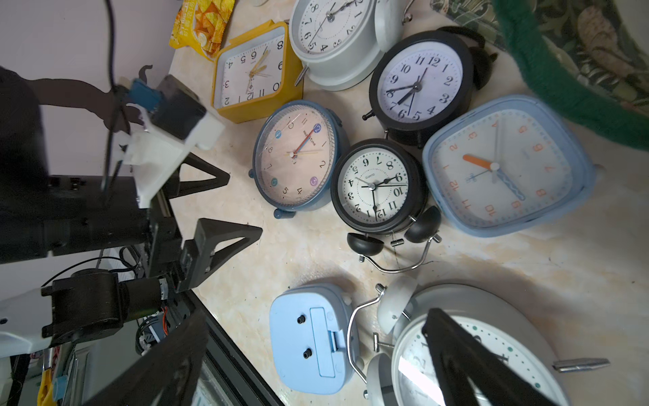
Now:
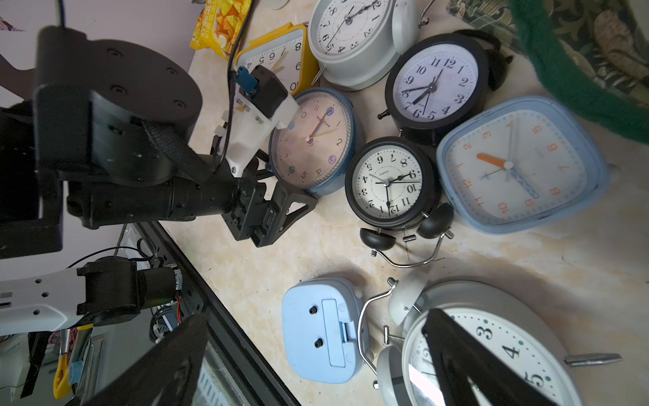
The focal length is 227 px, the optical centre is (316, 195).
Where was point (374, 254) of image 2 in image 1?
[362, 259]
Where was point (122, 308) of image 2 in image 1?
[103, 323]
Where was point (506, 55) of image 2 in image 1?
[490, 53]
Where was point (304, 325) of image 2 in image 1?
[292, 335]
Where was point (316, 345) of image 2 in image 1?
[305, 355]
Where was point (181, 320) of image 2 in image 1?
[168, 329]
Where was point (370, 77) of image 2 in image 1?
[354, 76]
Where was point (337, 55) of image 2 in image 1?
[320, 54]
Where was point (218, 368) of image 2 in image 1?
[207, 379]
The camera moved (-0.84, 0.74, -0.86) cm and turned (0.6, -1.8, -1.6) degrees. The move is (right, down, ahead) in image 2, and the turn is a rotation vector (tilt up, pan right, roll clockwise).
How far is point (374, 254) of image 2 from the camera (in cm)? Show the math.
Same point in image 1: (362, 259)
Lens distortion: small
Without the rotation = (362, 259) rotated by (-0.6, 1.8, 1.6) degrees = (368, 263)
Parallax in y = 263 - 254 = 9 px, too small to triangulate
Estimated depth: about 25.4 cm
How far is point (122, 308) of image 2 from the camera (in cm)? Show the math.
Same point in image 1: (103, 323)
Lens distortion: small, but non-square pixels can throw off triangulation
Estimated depth: about 34.5 cm
